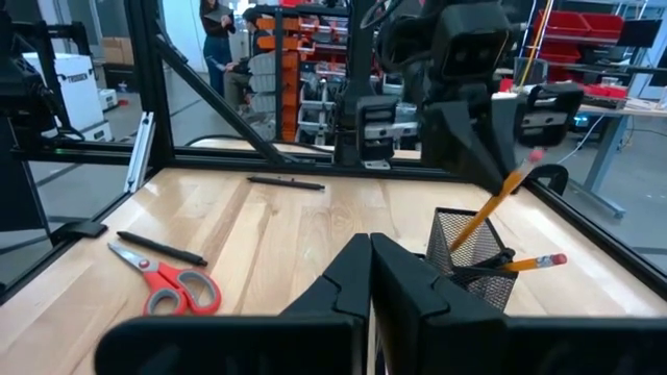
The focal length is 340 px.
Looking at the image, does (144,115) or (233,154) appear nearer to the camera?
(144,115)

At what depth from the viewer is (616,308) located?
0.378 metres

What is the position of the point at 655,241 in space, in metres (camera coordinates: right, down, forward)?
(1.985, 0.329, 2.061)

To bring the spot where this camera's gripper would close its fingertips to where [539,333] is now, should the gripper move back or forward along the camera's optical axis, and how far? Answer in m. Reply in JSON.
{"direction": "back", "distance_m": 0.076}

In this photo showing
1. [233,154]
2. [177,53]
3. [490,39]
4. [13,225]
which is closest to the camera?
[490,39]

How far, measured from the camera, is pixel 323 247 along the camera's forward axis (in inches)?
17.67

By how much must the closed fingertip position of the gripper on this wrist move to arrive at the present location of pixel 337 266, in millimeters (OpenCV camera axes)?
(-10, 0, -30)

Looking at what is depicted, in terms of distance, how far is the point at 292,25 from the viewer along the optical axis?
2184mm

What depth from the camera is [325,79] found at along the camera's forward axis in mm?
2237

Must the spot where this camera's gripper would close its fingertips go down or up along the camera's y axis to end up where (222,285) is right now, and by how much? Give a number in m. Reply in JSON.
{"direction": "down", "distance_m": 0.090}

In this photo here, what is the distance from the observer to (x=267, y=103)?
2.525 m

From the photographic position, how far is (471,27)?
0.248 metres

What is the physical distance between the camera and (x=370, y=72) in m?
0.583

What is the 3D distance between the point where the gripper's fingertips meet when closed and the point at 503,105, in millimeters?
223

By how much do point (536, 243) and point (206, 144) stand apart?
65.0 centimetres

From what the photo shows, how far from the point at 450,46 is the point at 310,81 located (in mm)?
2178

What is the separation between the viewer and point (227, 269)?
39.5 centimetres

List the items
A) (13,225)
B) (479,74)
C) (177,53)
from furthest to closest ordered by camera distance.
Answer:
(13,225), (177,53), (479,74)

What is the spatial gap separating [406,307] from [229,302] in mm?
324

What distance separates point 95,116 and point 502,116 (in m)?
3.461

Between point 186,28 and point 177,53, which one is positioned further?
point 186,28

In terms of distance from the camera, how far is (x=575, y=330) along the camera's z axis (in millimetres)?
33

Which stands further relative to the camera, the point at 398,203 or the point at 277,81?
the point at 277,81

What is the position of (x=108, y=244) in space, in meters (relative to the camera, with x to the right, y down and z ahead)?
(-0.282, 0.070, 0.416)

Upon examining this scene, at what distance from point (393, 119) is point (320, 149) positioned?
45.7cm

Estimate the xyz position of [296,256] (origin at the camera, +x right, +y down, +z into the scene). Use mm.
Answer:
(-49, 87, 427)

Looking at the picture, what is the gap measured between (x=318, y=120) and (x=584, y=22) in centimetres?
340.3
